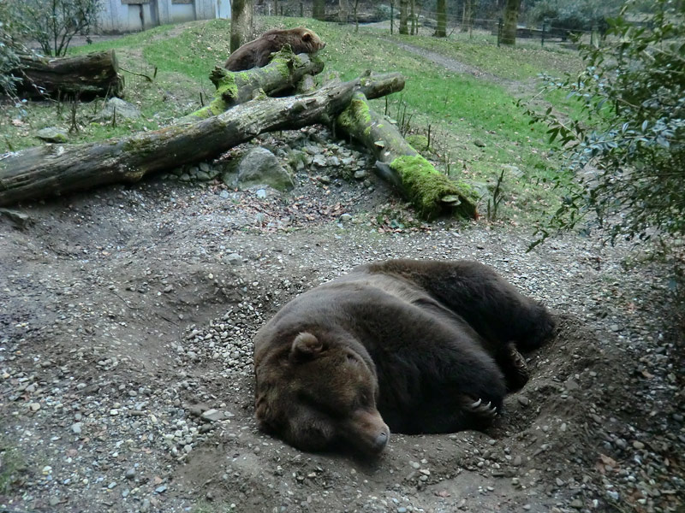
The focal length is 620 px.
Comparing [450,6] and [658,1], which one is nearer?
[658,1]

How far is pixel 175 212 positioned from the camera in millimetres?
8953

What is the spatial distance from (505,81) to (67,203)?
18.4 meters

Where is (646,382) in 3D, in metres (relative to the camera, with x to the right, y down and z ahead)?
(2.43, 1.01, 4.95)

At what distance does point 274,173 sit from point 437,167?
3.00m

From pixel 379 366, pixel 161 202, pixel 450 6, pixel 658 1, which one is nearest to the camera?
pixel 658 1

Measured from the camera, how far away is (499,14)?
4100 cm

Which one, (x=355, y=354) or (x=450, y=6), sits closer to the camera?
(x=355, y=354)

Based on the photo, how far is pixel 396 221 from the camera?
351 inches

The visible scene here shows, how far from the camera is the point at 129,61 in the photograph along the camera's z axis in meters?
16.7

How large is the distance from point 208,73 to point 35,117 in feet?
24.1

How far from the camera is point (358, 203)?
971 cm

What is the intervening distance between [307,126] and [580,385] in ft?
26.1

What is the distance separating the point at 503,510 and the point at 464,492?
0.30 m

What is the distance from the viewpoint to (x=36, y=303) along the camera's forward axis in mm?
5910

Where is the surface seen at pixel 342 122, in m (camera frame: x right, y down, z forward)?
(0.01, -2.47, 11.38)

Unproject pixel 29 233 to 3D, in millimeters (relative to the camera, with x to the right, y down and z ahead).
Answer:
(-3798, -275, 7504)

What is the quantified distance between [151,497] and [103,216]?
5.29 m

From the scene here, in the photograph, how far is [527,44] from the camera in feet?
111

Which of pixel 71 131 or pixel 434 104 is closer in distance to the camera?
pixel 71 131

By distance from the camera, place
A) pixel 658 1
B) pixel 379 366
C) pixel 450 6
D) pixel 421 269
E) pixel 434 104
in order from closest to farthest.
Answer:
pixel 658 1 → pixel 379 366 → pixel 421 269 → pixel 434 104 → pixel 450 6

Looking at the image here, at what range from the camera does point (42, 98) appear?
41.2 feet

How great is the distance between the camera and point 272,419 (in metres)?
4.39
